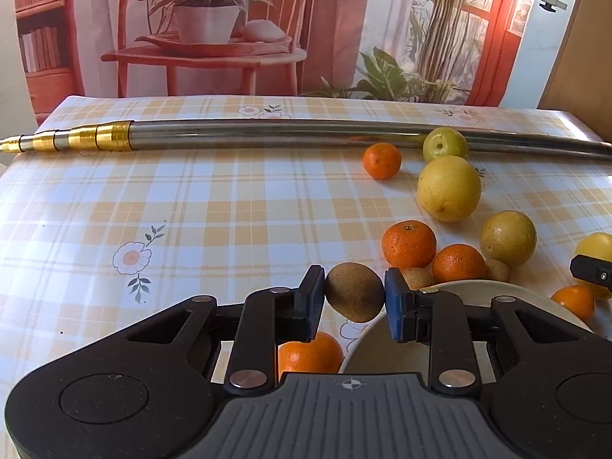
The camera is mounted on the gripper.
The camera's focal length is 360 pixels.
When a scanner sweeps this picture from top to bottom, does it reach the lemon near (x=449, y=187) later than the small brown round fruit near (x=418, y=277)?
no
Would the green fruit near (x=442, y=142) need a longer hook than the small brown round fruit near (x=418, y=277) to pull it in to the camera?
yes
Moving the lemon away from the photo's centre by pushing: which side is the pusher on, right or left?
left
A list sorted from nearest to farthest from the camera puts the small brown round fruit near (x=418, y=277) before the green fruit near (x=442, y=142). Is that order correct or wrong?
correct
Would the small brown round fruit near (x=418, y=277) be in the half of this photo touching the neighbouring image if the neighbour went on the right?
yes
